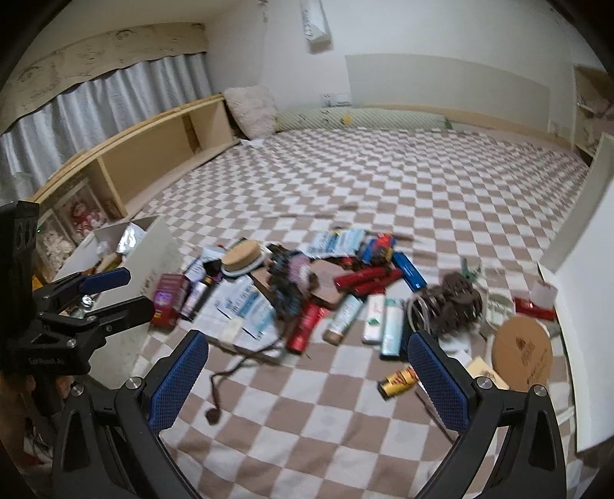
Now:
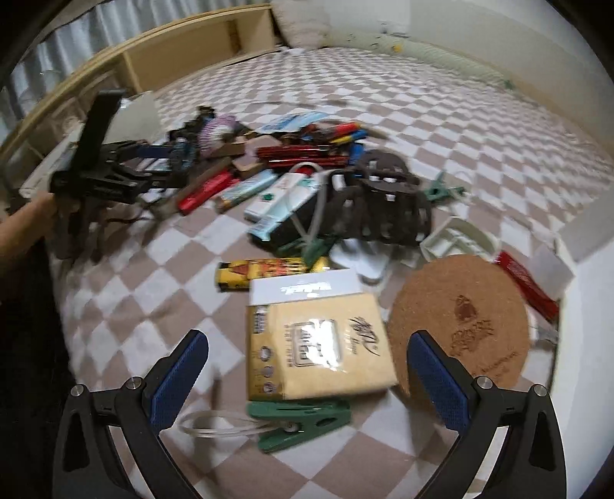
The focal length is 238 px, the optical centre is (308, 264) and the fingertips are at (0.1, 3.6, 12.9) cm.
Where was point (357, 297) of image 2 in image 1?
[474, 363]
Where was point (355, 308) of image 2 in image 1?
[479, 368]
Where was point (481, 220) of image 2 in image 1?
[495, 283]
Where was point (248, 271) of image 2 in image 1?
[404, 379]
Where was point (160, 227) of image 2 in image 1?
[281, 371]
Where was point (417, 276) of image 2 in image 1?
[496, 340]
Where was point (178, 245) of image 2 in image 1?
[319, 382]
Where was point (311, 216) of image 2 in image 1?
[417, 328]
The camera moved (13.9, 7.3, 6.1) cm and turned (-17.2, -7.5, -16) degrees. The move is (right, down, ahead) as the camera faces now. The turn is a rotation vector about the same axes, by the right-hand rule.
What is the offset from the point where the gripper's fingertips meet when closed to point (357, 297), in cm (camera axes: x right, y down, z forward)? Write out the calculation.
Same point in image 1: (474, 363)
Lens distortion: too large to triangulate
Estimated depth: about 12.7 cm
Right of the camera = (x - centre x) * depth / focal length = (357 - 308) * 12.7 / 238 = 2.6 cm
Down from the camera = (y - centre y) * depth / focal length = (297 - 264) * 12.7 / 238 = 1.8 cm
From the fingertips = (right, down, depth) - fingertips = (2.6, 1.8, 12.7) - (0.1, 3.6, 12.9) = (2.5, -1.8, -0.2) cm
Between the fingers? no
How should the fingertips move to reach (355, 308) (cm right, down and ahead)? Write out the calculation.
Same point in image 1: (479, 368)
Lens distortion: too large to triangulate
Estimated depth: about 12.2 cm
Right of the camera = (x - centre x) * depth / focal length = (355 - 308) * 12.2 / 238 = 2.4 cm
Down from the camera = (y - centre y) * depth / focal length = (308 - 264) * 12.2 / 238 = 2.3 cm
From the fingertips = (right, down, depth) - fingertips = (2.4, 2.3, 12.2) - (0.1, 3.6, 12.9) = (2.3, -1.3, -0.7) cm
Between the fingers? maybe
